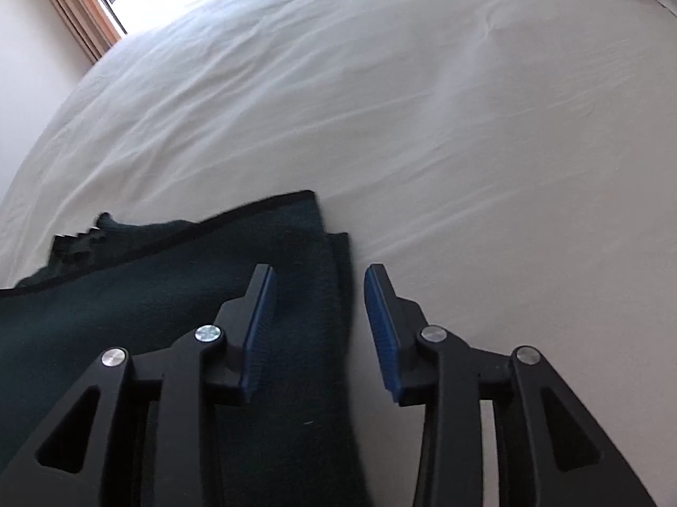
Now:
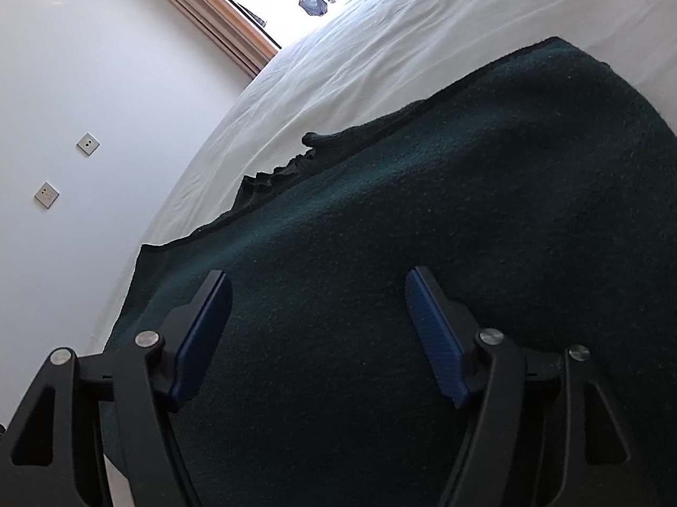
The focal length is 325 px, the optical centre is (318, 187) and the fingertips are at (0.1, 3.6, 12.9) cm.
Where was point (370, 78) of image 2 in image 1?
[163, 149]
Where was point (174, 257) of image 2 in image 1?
[5, 309]
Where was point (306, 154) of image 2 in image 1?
[98, 238]
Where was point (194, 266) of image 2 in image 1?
[22, 327]
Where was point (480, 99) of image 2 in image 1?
[221, 249]
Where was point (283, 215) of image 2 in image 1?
[79, 306]
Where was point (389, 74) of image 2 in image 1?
[177, 153]
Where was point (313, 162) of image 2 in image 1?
[103, 248]
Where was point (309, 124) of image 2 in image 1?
[107, 188]
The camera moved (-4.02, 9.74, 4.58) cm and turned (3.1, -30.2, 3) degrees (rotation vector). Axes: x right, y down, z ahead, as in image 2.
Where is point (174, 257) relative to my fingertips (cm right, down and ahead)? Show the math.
Same point in image 1: (5, 309)
Lens distortion: too large to triangulate
Depth by eye ≈ 31.8 cm
Right of the camera ≈ -15.4 cm
Down from the camera ≈ 7.5 cm
Offset = (right, down, depth) - fingertips = (-15.4, 7.5, 31.8) - (0.1, 3.6, 12.9) = (-15.5, 3.9, 18.9) cm
If I closed now, would that point be between the fingertips? no
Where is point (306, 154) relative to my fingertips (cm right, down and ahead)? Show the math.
Same point in image 1: (98, 238)
Lens distortion: too large to triangulate
Depth by eye ≈ 26.5 cm
Right of the camera = (x - centre x) · depth / focal length = (306 - 318) · 26.5 / 325 = -1.0 cm
Down from the camera = (y - centre y) · depth / focal length = (154 - 187) · 26.5 / 325 = -2.7 cm
Offset = (right, down, depth) - fingertips = (-1.0, -2.7, 26.5) - (0.1, 3.6, 12.9) = (-1.1, -6.3, 13.6) cm
If I closed now, would that point be between the fingertips? no
